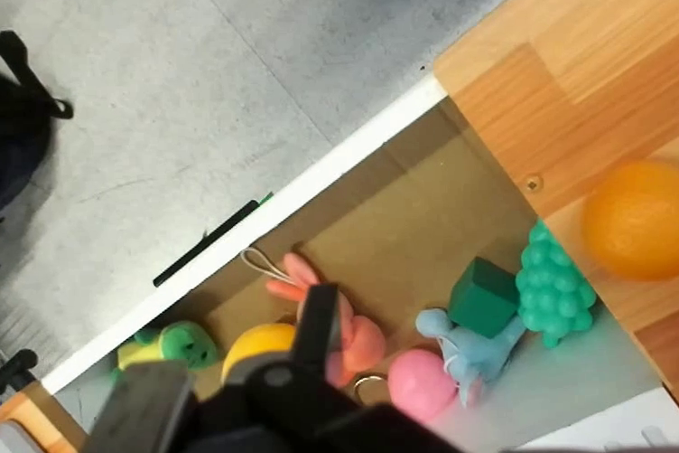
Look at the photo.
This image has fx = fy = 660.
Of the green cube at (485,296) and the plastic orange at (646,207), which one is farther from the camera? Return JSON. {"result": "green cube"}
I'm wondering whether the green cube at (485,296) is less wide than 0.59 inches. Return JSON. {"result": false}
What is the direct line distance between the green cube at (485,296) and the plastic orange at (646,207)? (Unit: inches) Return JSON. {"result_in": 5.9}
